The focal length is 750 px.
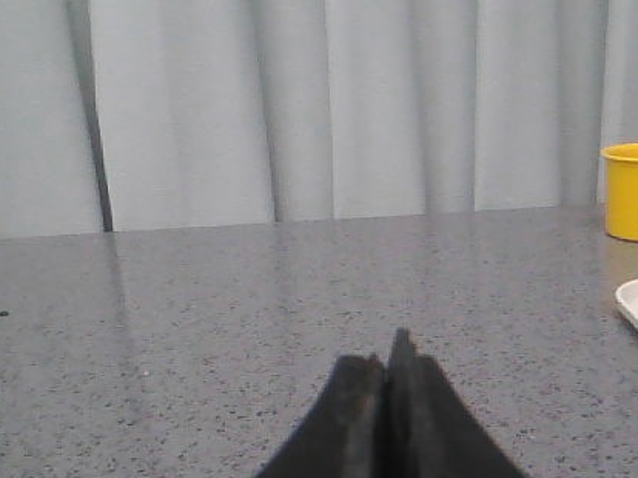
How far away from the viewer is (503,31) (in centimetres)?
66.6

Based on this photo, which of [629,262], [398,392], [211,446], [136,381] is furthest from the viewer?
[629,262]

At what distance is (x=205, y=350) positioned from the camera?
0.445m

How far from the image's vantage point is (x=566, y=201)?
0.721 metres

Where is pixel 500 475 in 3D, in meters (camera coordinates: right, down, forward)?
(0.020, 0.026, 0.081)

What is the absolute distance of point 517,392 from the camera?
0.359 m

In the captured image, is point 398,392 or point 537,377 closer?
point 398,392

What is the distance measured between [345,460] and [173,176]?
65.0 cm

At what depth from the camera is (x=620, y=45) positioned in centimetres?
66.4

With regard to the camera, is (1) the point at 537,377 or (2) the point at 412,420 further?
(1) the point at 537,377

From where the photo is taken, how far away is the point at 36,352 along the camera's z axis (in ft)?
1.529

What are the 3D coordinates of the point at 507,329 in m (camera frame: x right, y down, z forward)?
(0.110, 0.053, 0.434)

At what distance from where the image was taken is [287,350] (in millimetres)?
432

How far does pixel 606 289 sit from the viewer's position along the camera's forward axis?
0.484 metres

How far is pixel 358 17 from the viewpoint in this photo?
0.669 meters

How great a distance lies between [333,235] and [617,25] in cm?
31.8

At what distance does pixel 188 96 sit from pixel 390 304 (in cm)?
31.1

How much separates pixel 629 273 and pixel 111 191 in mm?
463

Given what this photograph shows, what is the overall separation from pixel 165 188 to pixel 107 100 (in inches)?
3.62

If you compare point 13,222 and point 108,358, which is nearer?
point 108,358

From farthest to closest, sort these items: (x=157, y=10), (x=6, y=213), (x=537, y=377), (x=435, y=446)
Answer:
(x=6, y=213) > (x=157, y=10) > (x=537, y=377) > (x=435, y=446)

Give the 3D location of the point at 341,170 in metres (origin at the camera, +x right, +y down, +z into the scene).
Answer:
(0.021, -0.064, 0.710)

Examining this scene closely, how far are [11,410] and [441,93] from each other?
0.463m
